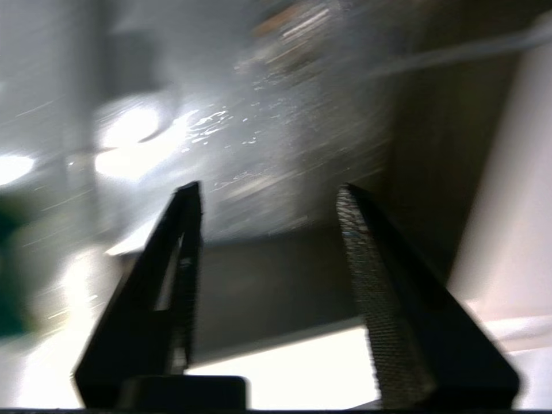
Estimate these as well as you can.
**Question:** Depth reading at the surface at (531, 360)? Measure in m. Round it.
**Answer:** 0.54 m

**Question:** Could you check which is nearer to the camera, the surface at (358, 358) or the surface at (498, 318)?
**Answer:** the surface at (358, 358)

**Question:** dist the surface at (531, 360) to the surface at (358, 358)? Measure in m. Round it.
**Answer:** 0.32 m

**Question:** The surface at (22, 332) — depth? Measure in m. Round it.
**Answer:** 0.23 m

